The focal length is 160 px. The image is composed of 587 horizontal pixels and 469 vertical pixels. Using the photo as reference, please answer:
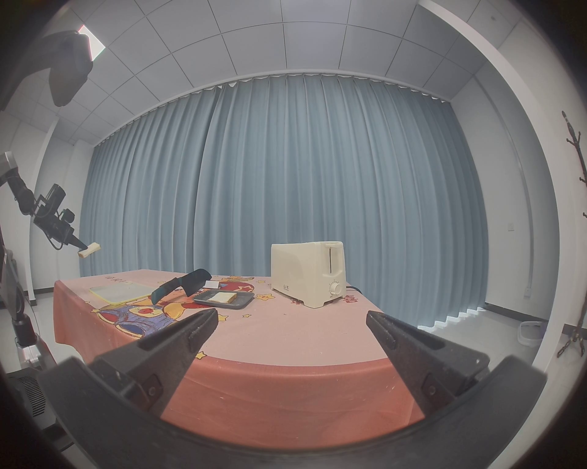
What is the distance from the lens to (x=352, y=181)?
128.5cm

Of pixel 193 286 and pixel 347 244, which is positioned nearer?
pixel 193 286

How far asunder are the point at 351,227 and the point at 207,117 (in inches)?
73.58

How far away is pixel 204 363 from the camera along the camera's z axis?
163mm

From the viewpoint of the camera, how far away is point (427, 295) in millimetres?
1176

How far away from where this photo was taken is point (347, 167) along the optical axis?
1.29 metres

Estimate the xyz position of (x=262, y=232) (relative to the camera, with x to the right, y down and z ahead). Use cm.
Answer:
(-23.7, -2.0, 127.0)

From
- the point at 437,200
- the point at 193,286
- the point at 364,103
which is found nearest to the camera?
the point at 193,286

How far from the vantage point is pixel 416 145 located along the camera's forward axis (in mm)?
1260

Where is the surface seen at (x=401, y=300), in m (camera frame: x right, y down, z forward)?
(0.975, 0.589, 1.196)

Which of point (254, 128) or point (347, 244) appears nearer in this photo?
point (347, 244)

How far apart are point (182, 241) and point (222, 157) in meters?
0.86

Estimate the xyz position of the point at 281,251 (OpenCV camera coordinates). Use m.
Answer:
(-0.033, 0.051, 0.485)

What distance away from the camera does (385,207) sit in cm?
125.8

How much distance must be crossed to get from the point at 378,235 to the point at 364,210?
247 mm

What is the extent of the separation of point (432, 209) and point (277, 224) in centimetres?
146.2

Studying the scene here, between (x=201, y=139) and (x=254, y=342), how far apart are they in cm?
181.7

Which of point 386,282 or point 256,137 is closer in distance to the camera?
point 386,282

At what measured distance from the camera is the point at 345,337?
0.766 feet

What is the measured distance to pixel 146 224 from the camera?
1.35 m

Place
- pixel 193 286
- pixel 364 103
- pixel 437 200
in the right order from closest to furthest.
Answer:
1. pixel 193 286
2. pixel 437 200
3. pixel 364 103

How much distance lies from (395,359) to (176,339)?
114 mm

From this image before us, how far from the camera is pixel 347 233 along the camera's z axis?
1268 mm
